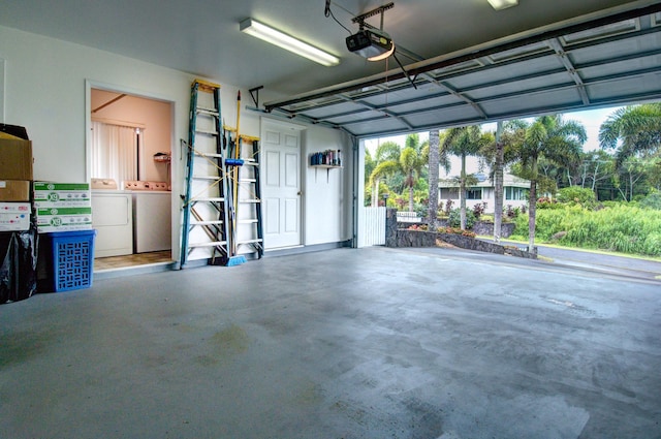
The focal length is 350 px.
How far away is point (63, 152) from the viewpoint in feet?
15.2

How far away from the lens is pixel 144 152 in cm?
734

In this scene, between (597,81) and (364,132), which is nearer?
(597,81)

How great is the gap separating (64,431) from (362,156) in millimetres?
7921

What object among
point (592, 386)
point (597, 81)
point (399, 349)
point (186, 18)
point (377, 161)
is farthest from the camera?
point (377, 161)

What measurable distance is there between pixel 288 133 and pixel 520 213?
10437 millimetres

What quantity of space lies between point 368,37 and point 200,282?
3.67 metres

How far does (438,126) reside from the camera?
7.06 metres

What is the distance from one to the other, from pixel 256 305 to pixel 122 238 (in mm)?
3877

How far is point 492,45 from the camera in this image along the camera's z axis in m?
3.90

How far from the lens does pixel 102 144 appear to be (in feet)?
22.5

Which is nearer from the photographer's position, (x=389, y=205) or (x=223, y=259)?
(x=223, y=259)

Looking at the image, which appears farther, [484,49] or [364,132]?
[364,132]

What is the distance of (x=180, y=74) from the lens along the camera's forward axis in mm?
5746

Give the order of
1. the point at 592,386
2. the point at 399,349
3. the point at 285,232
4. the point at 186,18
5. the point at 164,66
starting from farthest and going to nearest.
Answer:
the point at 285,232
the point at 164,66
the point at 186,18
the point at 399,349
the point at 592,386

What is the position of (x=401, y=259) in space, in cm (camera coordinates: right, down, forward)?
(141, 80, 700)

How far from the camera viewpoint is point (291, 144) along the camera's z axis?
25.0ft

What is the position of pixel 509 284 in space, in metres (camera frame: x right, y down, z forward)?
(2.49, 0.91, 4.89)

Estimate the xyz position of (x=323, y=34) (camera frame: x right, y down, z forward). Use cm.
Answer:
(-8, -229, 435)

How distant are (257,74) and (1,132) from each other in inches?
136

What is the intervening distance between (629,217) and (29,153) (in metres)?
14.9

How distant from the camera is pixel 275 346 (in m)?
2.68

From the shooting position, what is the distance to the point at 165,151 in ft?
25.1
